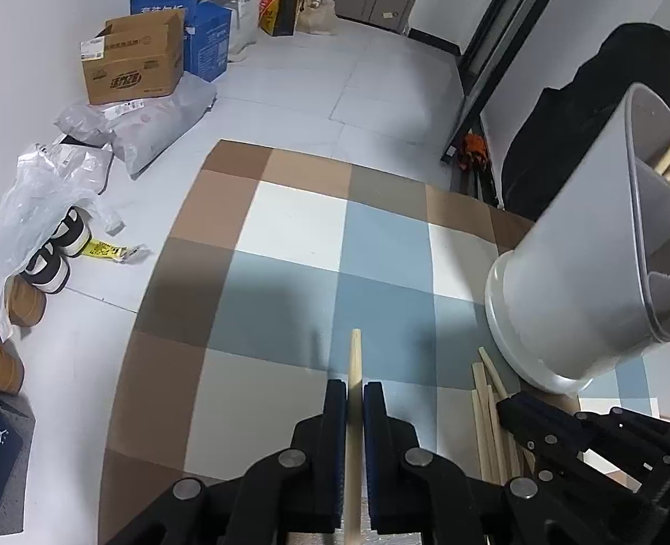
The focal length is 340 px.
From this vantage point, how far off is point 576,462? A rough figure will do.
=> 4 in
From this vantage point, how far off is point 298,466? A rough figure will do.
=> 3 in
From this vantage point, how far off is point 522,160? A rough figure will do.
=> 19 in
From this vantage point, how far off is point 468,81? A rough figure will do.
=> 60 in
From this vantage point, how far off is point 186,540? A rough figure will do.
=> 2 in
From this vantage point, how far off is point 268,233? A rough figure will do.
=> 8 in
